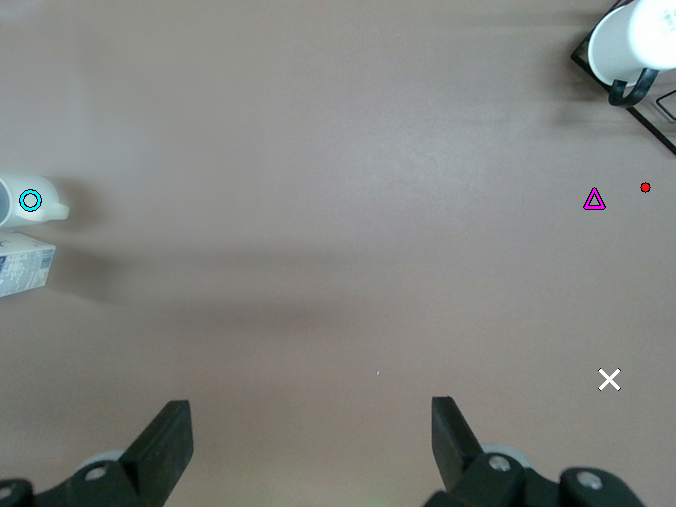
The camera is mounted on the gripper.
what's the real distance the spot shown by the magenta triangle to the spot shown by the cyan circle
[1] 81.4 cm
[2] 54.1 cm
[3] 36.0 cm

1

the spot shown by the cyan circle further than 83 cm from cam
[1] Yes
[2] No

2

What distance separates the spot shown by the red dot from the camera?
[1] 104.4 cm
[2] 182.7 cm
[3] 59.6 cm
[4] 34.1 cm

3

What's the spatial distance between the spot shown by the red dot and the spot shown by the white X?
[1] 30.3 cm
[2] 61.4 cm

1

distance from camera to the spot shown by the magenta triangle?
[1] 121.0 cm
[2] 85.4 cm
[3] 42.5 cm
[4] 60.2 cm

4

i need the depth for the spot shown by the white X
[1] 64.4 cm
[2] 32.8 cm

1

